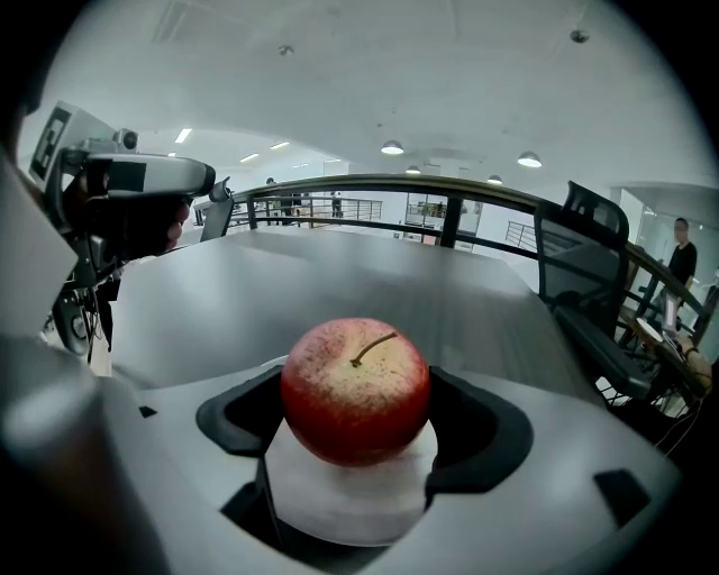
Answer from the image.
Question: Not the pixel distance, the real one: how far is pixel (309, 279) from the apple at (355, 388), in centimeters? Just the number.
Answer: 28.7

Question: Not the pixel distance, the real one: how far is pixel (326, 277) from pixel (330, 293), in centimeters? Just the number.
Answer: 6.5

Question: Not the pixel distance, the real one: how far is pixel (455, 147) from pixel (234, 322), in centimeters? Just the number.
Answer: 603.2

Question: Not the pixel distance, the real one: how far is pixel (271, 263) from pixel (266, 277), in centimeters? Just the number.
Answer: 9.5

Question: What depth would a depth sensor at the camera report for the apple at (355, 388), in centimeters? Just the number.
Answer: 6.2

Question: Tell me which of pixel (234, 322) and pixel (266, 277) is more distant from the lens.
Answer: pixel (266, 277)

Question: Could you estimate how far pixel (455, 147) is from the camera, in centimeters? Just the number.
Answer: 369.6

